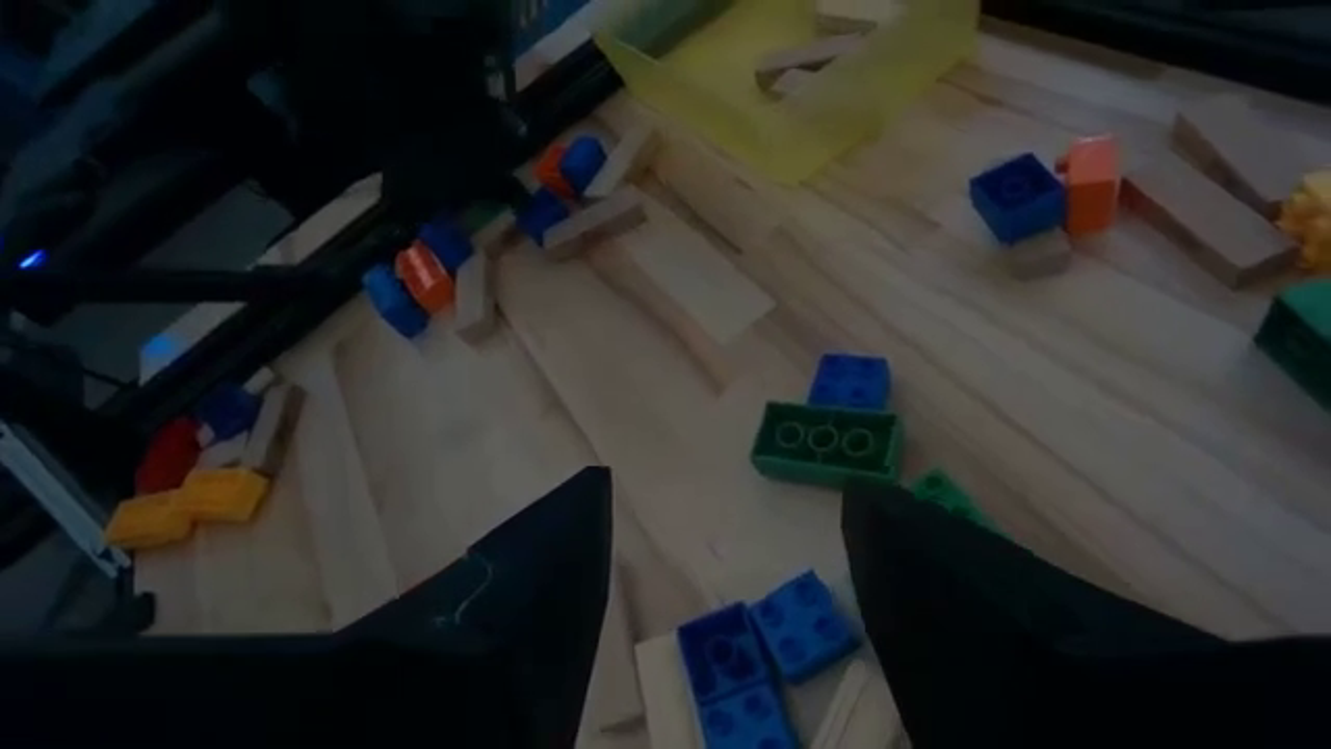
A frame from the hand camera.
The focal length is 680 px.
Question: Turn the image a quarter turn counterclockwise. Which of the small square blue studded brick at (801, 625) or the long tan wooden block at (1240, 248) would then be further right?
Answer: The small square blue studded brick

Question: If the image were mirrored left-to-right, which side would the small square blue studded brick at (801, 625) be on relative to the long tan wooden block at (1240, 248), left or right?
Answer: Right

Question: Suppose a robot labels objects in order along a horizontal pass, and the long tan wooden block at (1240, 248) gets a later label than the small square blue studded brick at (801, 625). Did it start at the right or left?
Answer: Left

